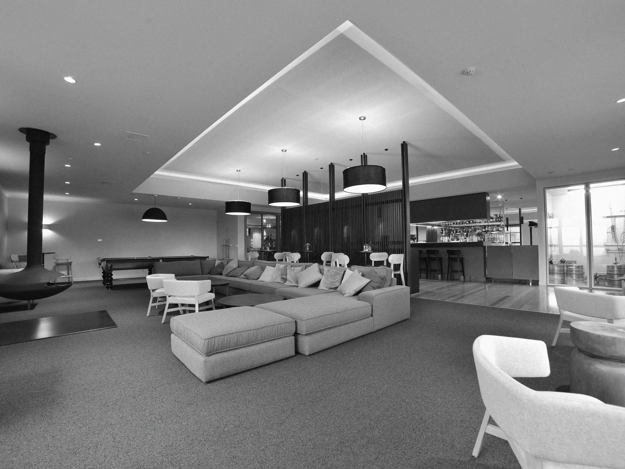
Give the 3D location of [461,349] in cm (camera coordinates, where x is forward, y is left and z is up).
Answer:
(337, -166, -128)

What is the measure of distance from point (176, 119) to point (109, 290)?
21.5 ft

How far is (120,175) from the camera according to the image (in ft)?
24.0

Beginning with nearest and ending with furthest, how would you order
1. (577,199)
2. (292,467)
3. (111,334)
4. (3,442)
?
(292,467) → (3,442) → (111,334) → (577,199)

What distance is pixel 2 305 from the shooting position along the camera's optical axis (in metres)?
6.04

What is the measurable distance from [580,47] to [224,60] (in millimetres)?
3220

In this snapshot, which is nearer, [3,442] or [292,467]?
[292,467]

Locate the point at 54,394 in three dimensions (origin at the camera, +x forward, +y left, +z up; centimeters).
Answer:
(250, 206, -129)

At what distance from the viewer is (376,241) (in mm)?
7956

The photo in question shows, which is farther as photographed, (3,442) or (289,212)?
(289,212)

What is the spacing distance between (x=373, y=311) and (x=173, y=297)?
9.63 feet

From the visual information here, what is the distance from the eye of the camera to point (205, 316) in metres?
3.21

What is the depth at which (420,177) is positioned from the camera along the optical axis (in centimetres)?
1039

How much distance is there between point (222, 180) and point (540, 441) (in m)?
10.9

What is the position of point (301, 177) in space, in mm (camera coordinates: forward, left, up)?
(10345, 341, 1924)

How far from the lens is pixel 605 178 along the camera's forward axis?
293 inches

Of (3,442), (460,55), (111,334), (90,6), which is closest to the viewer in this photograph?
(3,442)

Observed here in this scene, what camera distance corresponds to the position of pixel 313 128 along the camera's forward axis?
5.92 metres

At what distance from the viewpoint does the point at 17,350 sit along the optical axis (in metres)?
3.57

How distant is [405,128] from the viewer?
599 centimetres

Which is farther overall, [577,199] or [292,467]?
[577,199]

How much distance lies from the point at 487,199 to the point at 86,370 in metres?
10.1

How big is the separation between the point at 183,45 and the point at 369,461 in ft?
10.9
